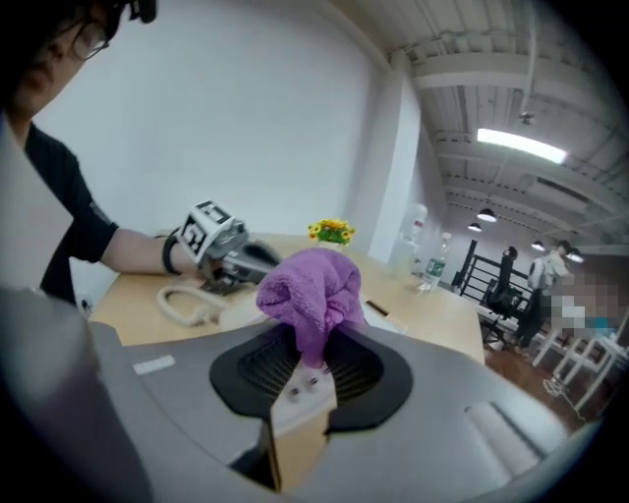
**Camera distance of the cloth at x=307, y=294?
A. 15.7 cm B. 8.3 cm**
B

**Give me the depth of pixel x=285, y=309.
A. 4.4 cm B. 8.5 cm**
B

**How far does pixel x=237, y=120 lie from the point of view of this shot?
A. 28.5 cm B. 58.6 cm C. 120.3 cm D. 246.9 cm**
B

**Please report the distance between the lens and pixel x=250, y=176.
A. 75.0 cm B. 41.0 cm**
A

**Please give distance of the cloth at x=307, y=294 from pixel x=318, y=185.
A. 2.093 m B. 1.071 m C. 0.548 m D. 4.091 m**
B

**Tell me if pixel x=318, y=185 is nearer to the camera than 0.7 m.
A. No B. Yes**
A

